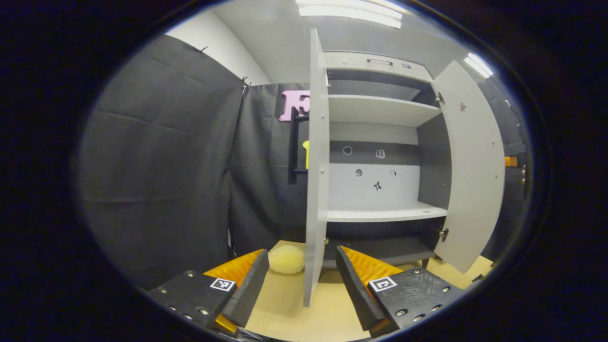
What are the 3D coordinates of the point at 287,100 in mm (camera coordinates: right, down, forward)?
(-126, -637, 1046)

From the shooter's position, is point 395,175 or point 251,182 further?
point 251,182

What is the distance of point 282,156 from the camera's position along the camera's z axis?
968 mm

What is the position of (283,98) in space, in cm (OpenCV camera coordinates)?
(-15.8, -66.9, 105.4)

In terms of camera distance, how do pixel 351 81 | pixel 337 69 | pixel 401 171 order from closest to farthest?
1. pixel 337 69
2. pixel 351 81
3. pixel 401 171

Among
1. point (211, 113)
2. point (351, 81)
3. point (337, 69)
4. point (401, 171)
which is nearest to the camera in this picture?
point (337, 69)

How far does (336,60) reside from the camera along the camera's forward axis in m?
0.462

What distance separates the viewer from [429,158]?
1.777ft

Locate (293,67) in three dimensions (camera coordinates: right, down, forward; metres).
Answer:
(-0.185, -2.200, 2.137)

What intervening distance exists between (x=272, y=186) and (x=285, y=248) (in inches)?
17.42

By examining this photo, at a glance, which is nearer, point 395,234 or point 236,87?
point 395,234

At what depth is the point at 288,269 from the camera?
1.857 ft

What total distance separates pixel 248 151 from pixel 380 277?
40.66 inches

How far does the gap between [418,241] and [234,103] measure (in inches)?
61.42

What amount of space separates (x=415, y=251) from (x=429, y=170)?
1.385 ft

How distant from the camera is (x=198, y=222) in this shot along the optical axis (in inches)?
26.18

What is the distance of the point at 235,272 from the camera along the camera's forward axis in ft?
0.279

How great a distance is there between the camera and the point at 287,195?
942 millimetres

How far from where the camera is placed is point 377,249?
0.505 metres

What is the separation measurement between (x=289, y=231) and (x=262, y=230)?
184mm

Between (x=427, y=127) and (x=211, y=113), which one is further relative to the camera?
(x=211, y=113)

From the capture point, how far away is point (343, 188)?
71.5 cm

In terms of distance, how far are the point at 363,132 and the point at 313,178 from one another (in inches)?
24.39
